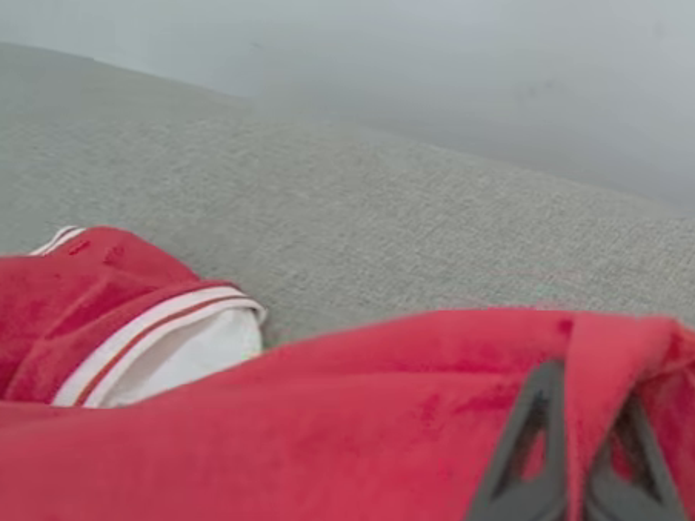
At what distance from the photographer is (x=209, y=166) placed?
37.6cm

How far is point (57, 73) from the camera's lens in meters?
0.500

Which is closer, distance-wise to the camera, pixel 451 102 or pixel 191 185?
pixel 191 185

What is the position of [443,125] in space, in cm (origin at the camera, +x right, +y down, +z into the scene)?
(8.7, -12.3, 70.6)

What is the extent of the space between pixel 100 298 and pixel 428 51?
1.466 feet

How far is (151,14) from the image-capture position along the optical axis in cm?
88.6

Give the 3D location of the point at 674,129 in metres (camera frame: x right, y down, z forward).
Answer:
(0.241, -0.103, 0.542)

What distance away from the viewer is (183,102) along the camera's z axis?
43.2 centimetres

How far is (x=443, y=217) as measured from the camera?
0.304 metres

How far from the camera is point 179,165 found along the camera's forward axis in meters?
0.385

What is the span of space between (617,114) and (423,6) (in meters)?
0.174

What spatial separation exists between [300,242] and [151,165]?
0.354 ft

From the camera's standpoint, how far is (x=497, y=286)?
0.871 feet

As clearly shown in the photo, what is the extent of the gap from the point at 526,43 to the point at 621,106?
86 mm

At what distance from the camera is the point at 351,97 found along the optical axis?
30.25 inches

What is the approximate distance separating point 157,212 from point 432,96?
15.22 inches

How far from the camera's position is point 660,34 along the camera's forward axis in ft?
1.625

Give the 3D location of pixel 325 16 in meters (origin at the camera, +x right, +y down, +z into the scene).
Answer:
(-0.014, -0.210, 0.709)

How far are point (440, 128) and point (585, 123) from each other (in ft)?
0.498
